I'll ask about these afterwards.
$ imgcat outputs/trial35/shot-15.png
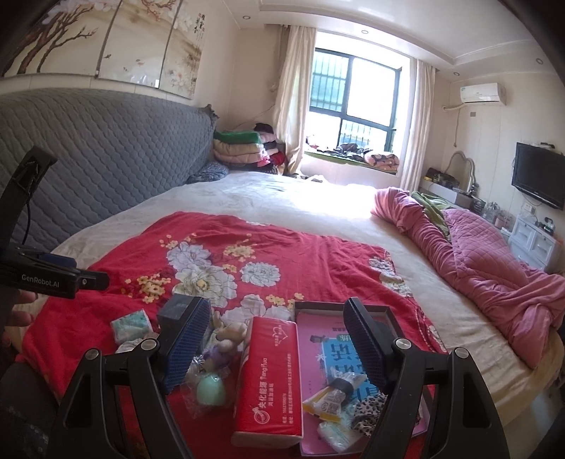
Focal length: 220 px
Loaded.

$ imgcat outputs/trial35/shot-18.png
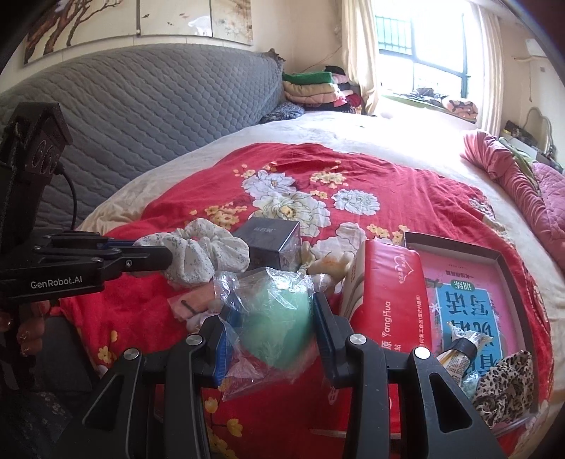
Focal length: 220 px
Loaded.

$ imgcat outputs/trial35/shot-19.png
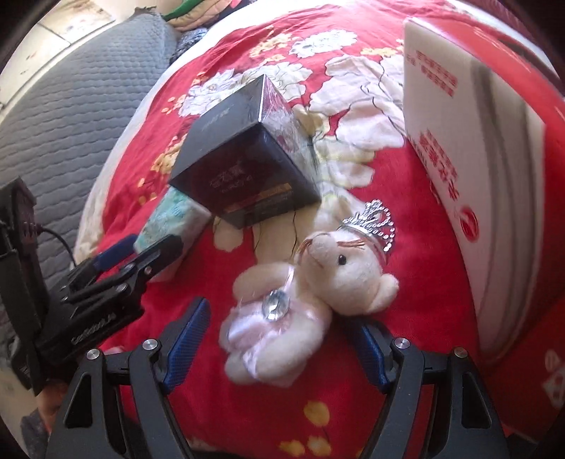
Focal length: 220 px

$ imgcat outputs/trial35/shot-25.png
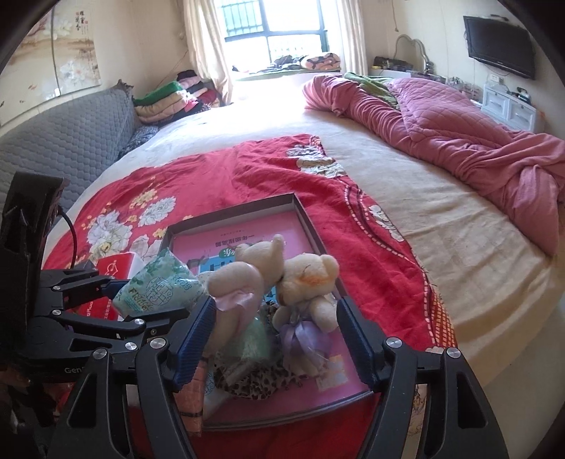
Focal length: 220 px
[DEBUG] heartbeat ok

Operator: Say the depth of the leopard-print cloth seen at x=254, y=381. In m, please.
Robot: 0.153 m
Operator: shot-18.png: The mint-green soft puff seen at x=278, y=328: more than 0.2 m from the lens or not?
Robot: no
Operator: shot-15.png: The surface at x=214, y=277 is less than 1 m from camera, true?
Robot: yes
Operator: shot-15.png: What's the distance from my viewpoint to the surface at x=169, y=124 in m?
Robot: 1.111 m
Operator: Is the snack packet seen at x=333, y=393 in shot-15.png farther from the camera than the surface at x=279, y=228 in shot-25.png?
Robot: no
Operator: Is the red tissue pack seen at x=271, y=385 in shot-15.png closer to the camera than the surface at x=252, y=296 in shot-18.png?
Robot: no
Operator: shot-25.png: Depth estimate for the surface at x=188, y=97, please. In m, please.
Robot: 1.527 m
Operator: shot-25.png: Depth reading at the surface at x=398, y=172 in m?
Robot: 0.425 m
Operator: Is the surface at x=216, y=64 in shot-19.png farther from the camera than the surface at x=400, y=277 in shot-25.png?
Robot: yes
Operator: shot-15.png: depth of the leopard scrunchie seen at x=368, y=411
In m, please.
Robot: 0.205 m
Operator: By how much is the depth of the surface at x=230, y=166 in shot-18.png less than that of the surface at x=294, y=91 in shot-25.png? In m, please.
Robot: 1.746 m
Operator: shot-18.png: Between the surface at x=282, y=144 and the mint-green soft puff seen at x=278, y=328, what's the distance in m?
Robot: 0.720 m
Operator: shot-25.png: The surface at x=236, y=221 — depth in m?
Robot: 0.355 m
